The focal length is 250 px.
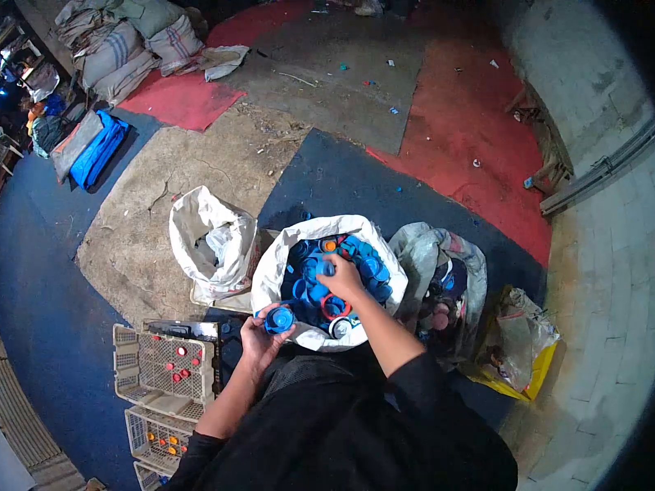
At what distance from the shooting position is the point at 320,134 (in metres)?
1.735

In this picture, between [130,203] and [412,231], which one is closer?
[412,231]

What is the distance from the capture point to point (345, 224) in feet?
2.148

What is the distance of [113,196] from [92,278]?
68.0 centimetres

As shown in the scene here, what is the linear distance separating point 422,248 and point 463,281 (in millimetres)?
285

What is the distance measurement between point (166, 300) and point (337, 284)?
131.1 cm

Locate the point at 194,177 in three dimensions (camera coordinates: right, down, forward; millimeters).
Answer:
(-930, -492, 1560)

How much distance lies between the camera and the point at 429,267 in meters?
0.802

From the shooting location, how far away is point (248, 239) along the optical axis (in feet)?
2.618

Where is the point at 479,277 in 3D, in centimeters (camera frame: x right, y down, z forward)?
(60.1, 12.3, 85.3)

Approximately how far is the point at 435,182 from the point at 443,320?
1263 mm

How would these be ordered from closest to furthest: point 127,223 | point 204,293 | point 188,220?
1. point 188,220
2. point 204,293
3. point 127,223

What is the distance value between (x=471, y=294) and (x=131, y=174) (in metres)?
2.295

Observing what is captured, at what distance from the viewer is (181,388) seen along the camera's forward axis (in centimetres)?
85.6

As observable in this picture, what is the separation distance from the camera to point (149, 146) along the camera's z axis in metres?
1.511

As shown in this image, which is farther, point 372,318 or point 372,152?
point 372,152

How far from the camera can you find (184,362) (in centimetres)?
88.8

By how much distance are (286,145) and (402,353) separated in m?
1.589

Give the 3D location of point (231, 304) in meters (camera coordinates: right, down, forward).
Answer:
(-0.449, 0.280, 1.103)

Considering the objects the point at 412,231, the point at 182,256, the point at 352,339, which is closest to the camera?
the point at 352,339

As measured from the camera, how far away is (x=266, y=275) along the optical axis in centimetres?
60.2

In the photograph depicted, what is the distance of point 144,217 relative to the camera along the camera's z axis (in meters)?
1.448

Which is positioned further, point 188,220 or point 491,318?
point 491,318
